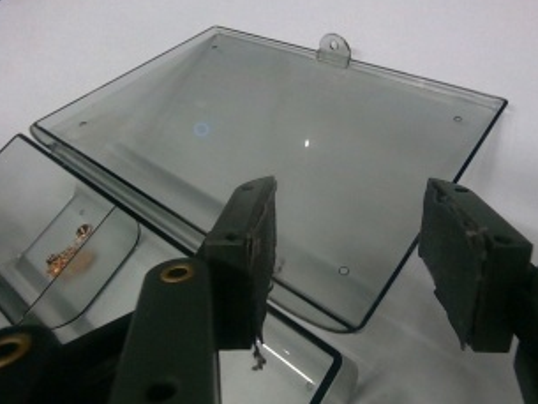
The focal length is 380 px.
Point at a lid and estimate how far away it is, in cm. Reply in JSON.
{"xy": [246, 108], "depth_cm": 21.1}
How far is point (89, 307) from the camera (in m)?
0.172
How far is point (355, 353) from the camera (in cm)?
13.7
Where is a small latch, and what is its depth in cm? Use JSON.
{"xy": [334, 52], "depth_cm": 21.4}
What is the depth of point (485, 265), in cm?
7.1
